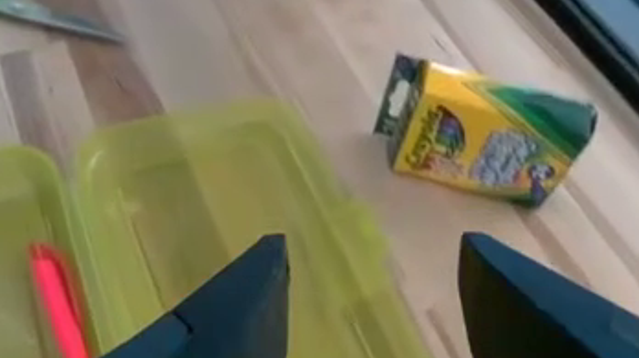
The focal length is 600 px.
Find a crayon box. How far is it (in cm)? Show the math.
Location: (485, 138)
Edge pixels: (381, 108), (576, 160)
Size in pixels = √((576 − 381)² + (160 − 108)²) = 202 px
Physical size ≈ 12.1 cm
Depth = focal length × physical size / size in pixels = 600 × 12.1 / 202 = 35.9 cm
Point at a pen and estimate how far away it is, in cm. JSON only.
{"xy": [57, 305], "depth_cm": 30.7}
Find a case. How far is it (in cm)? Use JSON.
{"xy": [149, 228], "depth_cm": 34.1}
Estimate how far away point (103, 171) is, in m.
0.354
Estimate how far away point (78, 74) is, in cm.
39.7
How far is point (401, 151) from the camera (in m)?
0.369
